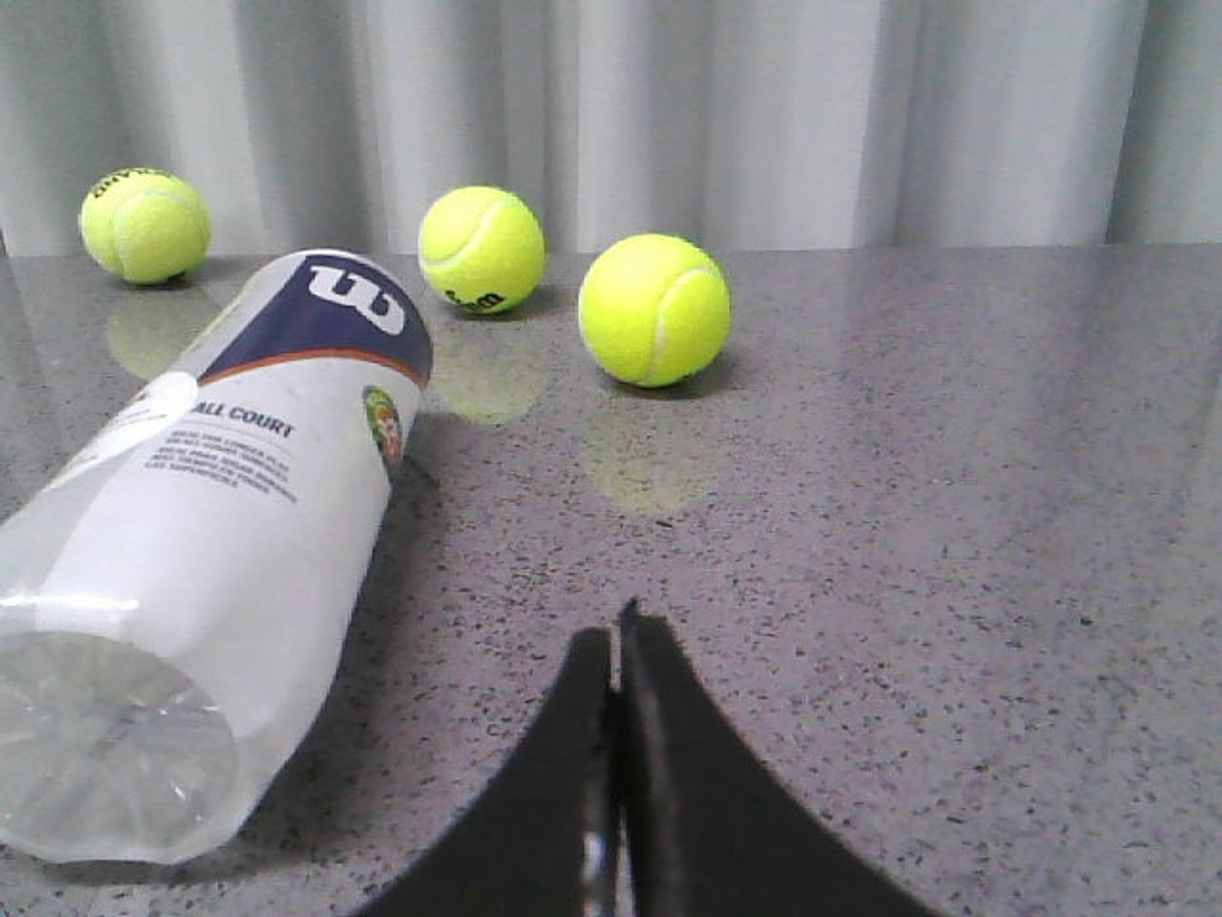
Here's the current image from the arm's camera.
Width-wise, the ball near 482,237 comes in at 6.7 centimetres.
Measured from the camera, the ball near 482,237 is 48.0 centimetres away.
